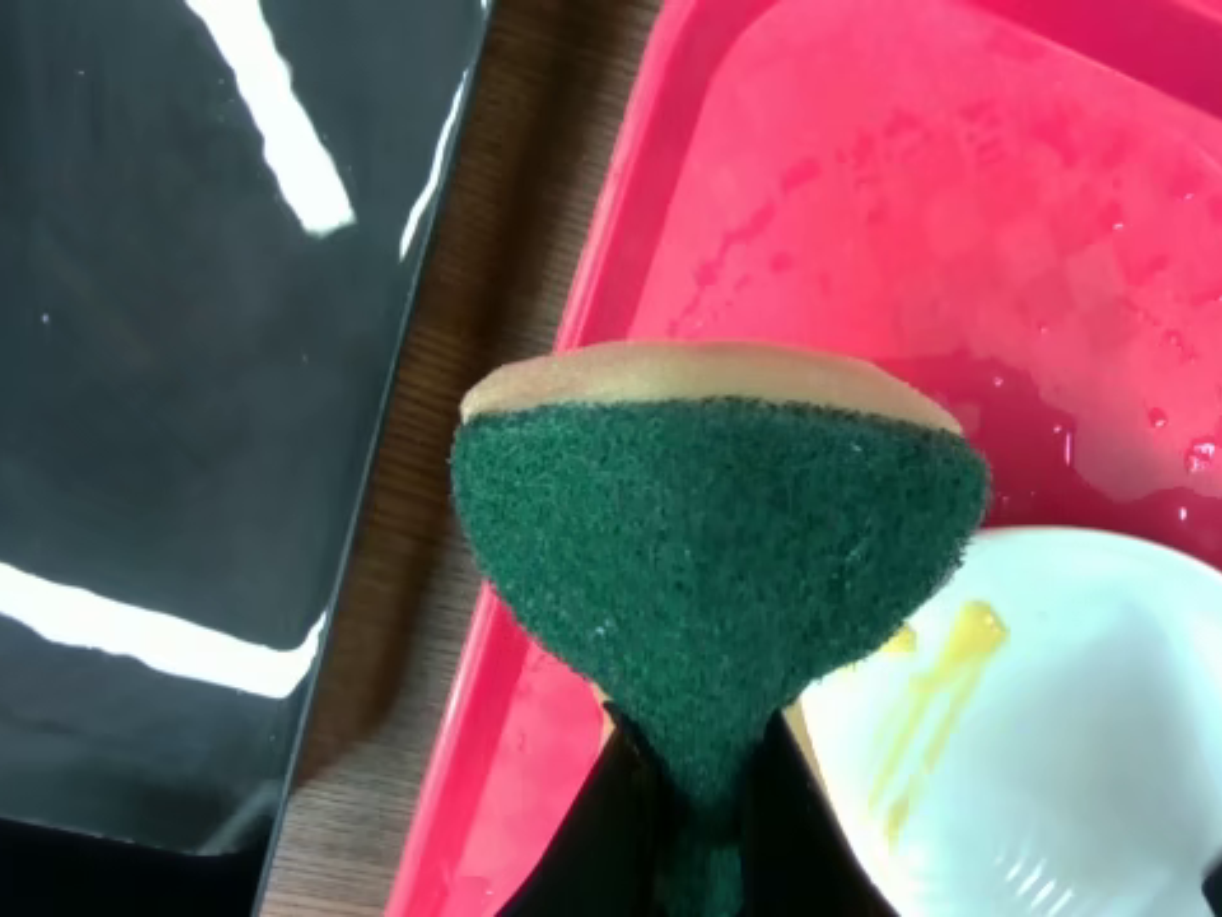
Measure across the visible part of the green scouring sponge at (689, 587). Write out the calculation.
Actual size ≈ 4.2 cm
Edges: (456, 438), (823, 673)
Size in the image = √((823 - 456)² + (673 - 438)²) = 436 px
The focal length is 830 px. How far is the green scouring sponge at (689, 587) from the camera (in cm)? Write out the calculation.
Distance from the camera = focal length × actual size / size in the image = 830 × 4.2 / 436 = 8.0 cm
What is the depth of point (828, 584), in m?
0.08
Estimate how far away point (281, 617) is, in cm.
18.1
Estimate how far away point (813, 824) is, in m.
0.07
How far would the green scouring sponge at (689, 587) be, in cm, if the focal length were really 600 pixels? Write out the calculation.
Distance from the camera = focal length × actual size / size in the image = 600 × 4.2 / 436 = 5.8 cm
